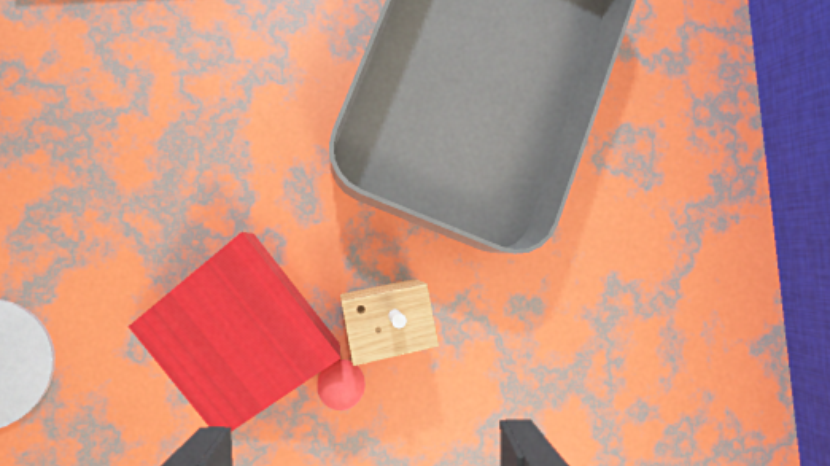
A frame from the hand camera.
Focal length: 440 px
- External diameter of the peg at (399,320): 0.4 inches
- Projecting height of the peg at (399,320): 0.9 inches
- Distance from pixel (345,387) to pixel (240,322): 3.8 inches
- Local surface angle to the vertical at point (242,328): 67 deg
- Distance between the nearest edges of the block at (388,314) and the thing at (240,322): 0.3 inches
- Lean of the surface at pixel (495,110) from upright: 90 deg
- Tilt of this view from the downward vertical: 11 deg
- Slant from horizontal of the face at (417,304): 0 deg
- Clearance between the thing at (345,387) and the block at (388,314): 0.2 inches
